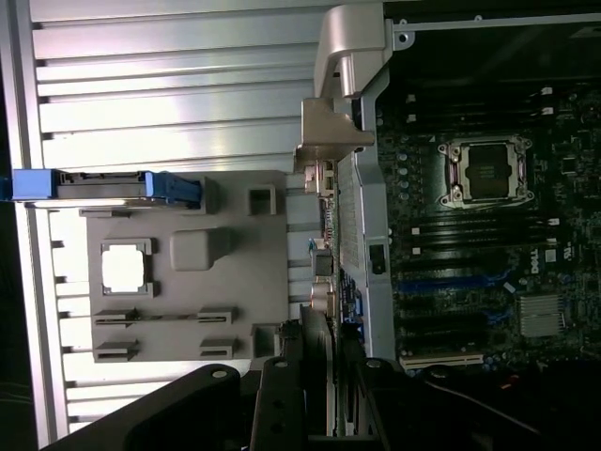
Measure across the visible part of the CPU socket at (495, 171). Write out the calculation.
Actual size ≈ 8.5 cm
Edges: (447, 173), (525, 170)
Apparent size = √((525 - 447)² + (173 - 170)²) = 78 px
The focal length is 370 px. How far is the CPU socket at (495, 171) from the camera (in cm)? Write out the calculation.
Depth = focal length · actual size / apparent size = 370 · 8.5 / 78 = 40.3 cm
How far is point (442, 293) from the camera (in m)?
0.40
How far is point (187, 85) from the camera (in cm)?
40.6
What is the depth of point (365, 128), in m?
0.26
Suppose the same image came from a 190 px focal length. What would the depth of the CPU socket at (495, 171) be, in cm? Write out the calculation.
Depth = focal length · actual size / apparent size = 190 · 8.5 / 78 = 20.7 cm
